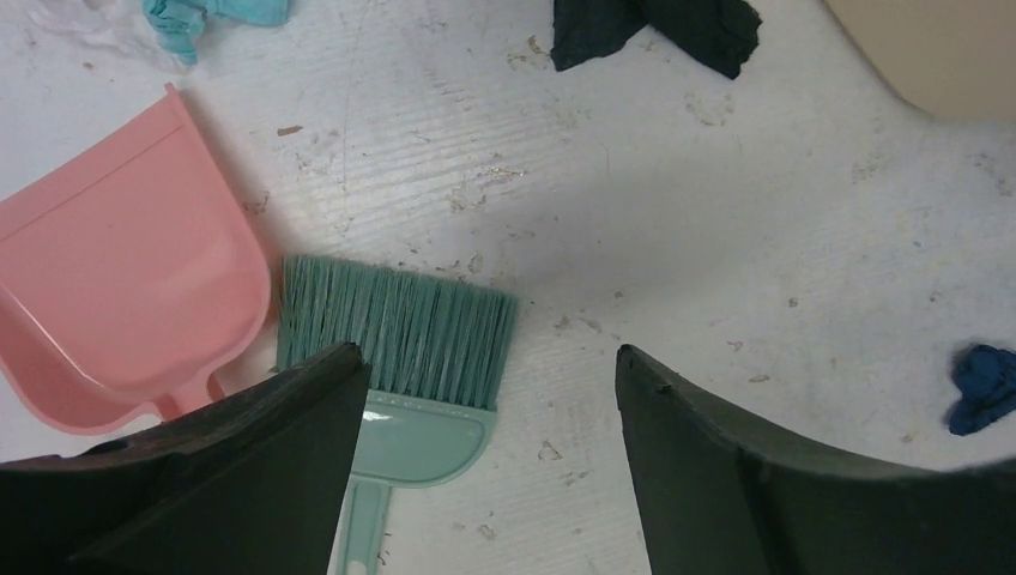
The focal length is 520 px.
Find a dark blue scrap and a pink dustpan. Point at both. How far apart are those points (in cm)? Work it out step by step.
Dark blue scrap: pixel (985, 368), depth ≈ 27.1 cm
Pink dustpan: pixel (135, 282), depth ≈ 26.3 cm
Offset across the image ≈ 44.5 cm
Depth offset = 27.1 - 26.3 = 0.8 cm
Straight-line distance = √(offset across the image² + depth offset²) = √(44.5² + 0.8²) = 44.5 cm
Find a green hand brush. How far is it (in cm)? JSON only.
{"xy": [428, 326], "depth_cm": 26.7}
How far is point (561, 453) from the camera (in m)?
0.29
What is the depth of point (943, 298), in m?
0.28
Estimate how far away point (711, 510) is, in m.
0.08
